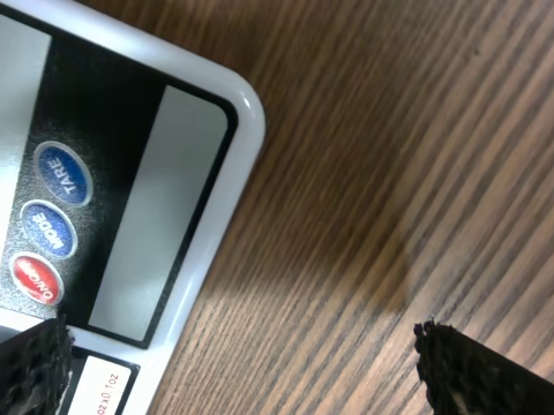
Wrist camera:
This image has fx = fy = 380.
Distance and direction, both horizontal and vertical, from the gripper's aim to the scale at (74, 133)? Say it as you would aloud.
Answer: Four centimetres to the left, five centimetres up
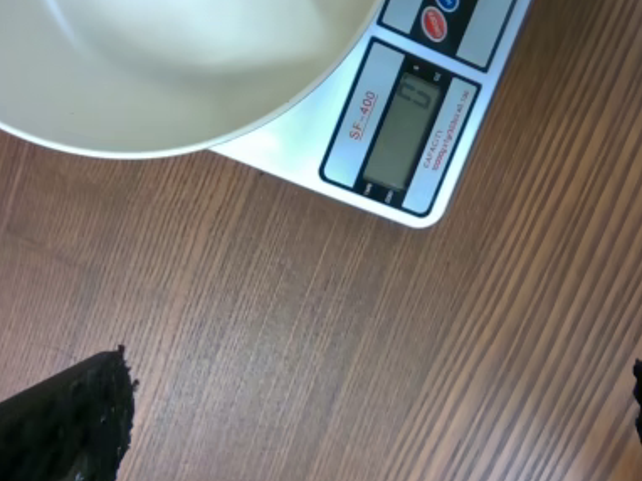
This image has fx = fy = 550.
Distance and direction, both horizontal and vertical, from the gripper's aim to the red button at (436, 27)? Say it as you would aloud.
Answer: Two centimetres to the right, three centimetres up
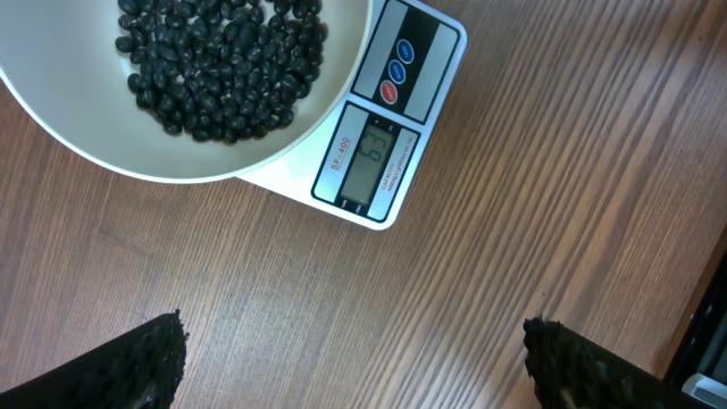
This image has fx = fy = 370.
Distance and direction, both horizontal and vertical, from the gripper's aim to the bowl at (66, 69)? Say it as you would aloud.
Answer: Fifteen centimetres to the left, five centimetres up
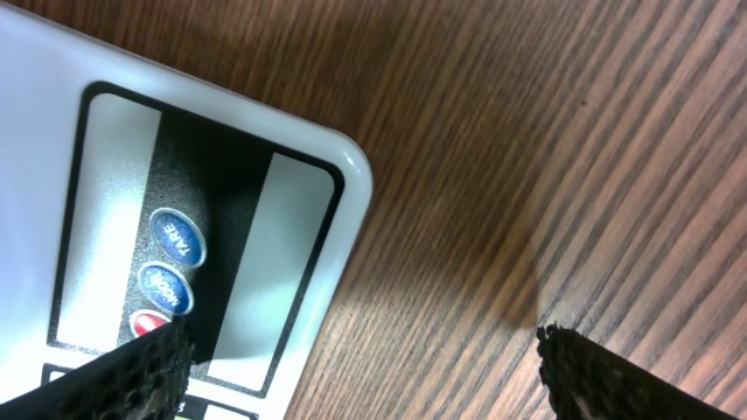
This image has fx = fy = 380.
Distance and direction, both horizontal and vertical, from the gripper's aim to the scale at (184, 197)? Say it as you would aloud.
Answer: Four centimetres to the left, four centimetres up
